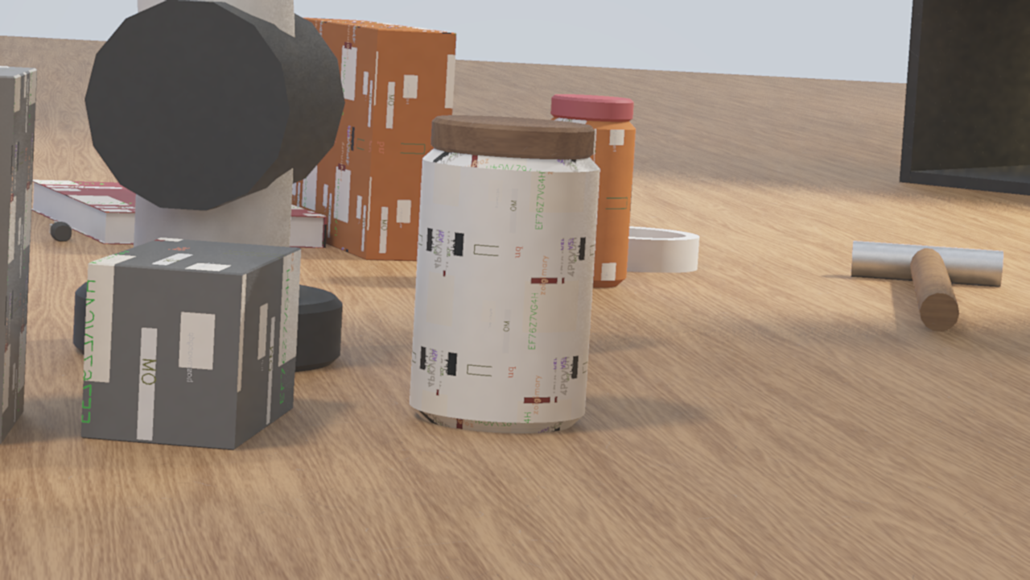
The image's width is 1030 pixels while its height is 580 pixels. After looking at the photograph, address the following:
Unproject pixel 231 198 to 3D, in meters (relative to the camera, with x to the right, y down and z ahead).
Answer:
(-0.144, -0.046, 1.472)

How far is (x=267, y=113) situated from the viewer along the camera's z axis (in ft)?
4.80

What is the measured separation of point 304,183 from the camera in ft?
7.29

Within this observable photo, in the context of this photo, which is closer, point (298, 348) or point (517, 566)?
point (517, 566)

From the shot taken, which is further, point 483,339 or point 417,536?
point 483,339

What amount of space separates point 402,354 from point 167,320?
0.35 meters

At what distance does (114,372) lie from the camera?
126.0 cm

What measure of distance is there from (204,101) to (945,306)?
572 mm

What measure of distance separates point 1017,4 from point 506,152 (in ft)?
7.01

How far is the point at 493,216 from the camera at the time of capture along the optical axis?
52.35 inches

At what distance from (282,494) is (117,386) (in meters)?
0.13

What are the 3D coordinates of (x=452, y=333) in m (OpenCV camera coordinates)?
(-0.029, 0.020, 1.342)

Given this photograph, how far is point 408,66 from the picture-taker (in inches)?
81.09

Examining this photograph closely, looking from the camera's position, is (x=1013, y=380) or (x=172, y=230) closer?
(x=172, y=230)

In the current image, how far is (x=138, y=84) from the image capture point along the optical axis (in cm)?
147.5

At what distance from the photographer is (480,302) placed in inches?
52.56

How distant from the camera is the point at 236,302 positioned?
1.25 m
